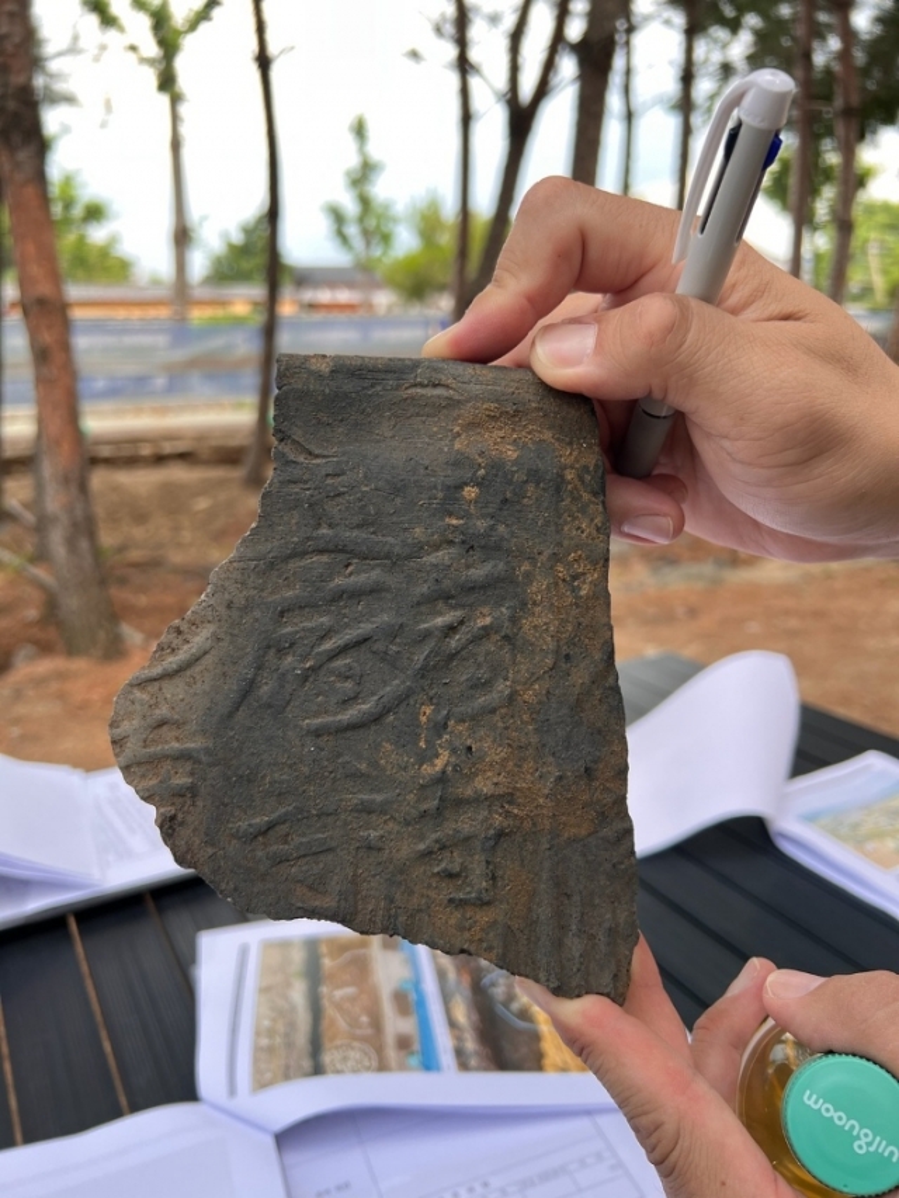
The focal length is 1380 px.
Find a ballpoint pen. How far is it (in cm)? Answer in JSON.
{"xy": [715, 226], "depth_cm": 42.2}
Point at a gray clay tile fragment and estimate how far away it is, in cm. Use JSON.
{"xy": [409, 676], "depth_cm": 40.7}
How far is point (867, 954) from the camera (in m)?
0.524
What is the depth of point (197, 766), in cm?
40.0
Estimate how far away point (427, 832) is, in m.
0.408
